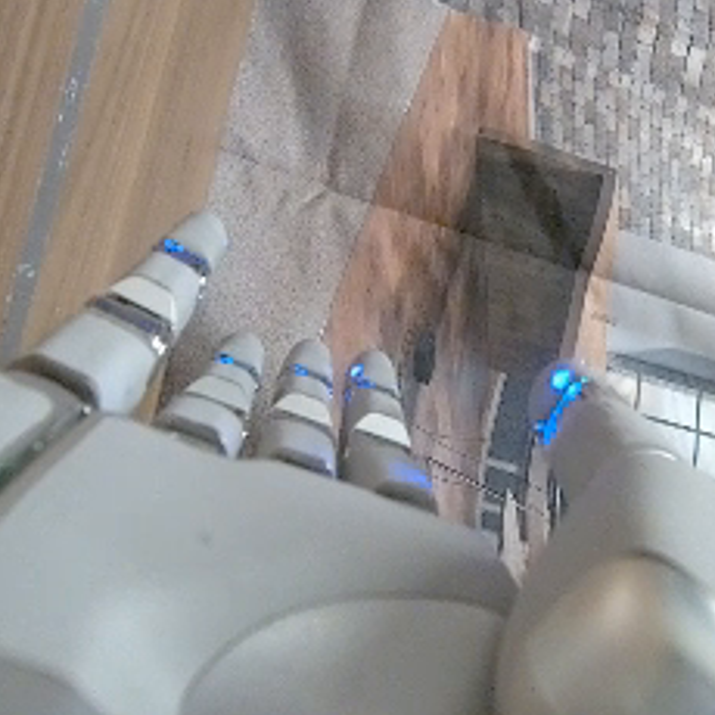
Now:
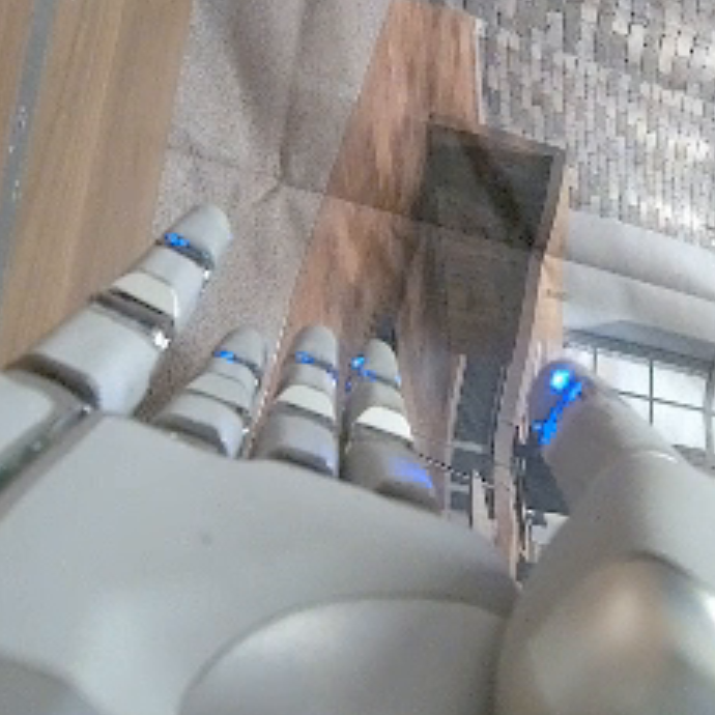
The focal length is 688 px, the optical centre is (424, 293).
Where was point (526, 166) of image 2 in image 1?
[576, 184]
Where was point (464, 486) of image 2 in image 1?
[496, 506]
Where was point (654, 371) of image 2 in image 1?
[702, 403]
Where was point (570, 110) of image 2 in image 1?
[623, 130]
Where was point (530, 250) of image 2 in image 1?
[575, 269]
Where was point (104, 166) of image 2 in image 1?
[154, 153]
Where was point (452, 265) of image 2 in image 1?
[495, 281]
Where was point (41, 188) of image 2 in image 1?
[89, 162]
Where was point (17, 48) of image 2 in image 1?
[71, 19]
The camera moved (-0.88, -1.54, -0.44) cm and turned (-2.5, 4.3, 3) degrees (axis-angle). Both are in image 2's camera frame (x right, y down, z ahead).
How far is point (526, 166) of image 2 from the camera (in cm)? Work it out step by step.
In image 1: (576, 184)
Lens distortion: small, but non-square pixels can throw off triangulation
Estimated depth ≈ 58.4 cm
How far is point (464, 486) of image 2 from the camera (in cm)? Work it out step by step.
In image 1: (496, 506)
Lens distortion: small, but non-square pixels can throw off triangulation
Estimated depth ≈ 55.5 cm
